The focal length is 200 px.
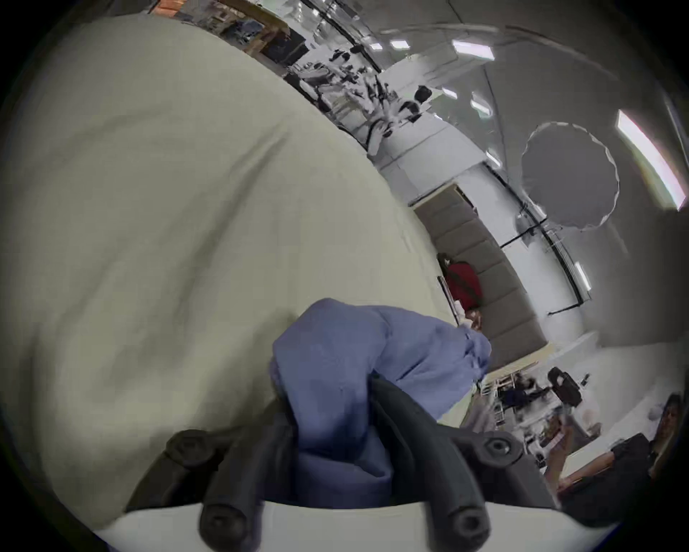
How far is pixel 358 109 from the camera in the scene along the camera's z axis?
2991 millimetres

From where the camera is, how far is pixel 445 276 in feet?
3.016

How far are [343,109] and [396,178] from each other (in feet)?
6.781

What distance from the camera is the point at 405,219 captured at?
2.436 feet

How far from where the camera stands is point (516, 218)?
512.8 cm

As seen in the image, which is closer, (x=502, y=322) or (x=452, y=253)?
(x=502, y=322)

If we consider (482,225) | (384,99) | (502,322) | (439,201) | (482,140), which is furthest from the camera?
(482,140)

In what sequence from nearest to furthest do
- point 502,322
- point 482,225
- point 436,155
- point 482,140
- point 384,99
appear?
point 502,322 → point 482,225 → point 384,99 → point 436,155 → point 482,140

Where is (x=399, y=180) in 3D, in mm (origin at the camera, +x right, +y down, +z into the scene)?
(871, -1511, 2925)

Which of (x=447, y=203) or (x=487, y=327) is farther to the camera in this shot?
(x=447, y=203)

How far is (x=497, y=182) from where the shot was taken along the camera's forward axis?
565.4 cm

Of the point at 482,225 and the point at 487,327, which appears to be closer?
the point at 487,327

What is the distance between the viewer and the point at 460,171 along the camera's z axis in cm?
230.4

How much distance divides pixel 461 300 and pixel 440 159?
2686 millimetres

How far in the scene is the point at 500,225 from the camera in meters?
5.454

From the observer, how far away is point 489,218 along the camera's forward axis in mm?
5730

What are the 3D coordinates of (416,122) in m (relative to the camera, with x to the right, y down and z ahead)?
(1.363, -2.933, 3.004)

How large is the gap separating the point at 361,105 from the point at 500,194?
19.613 ft

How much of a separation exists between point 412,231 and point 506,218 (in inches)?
284.94

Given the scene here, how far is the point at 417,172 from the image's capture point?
2.742 m

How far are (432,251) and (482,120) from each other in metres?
8.881

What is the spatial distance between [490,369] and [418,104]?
2.671 metres

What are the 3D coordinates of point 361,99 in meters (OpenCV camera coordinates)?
(0.312, -3.221, 2.785)
